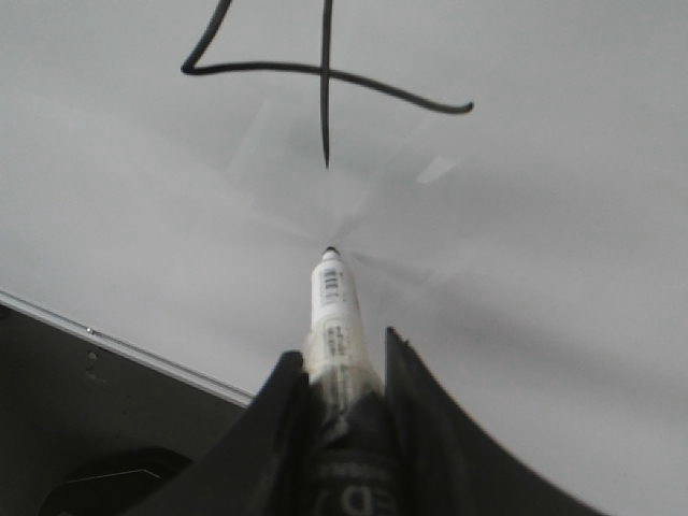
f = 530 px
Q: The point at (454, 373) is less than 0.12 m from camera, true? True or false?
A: False
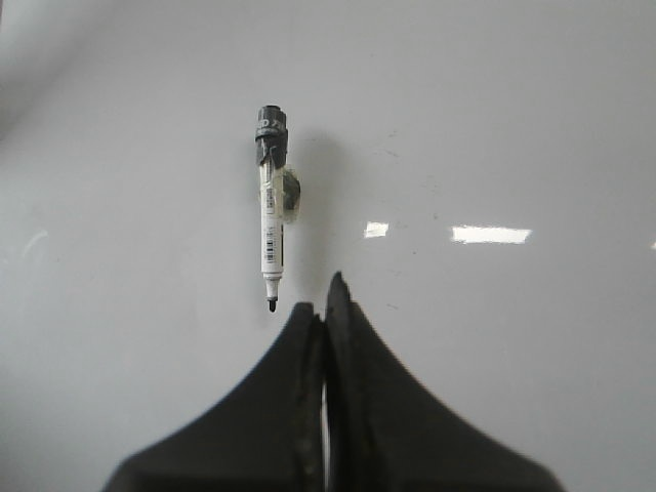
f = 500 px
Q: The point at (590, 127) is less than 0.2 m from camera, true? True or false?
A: False
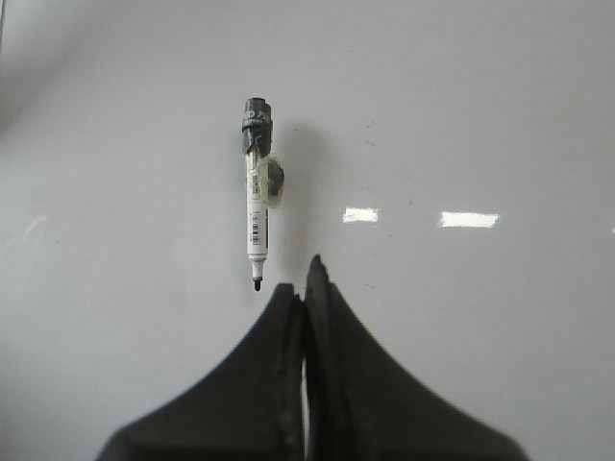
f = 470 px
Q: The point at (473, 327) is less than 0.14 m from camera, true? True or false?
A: False
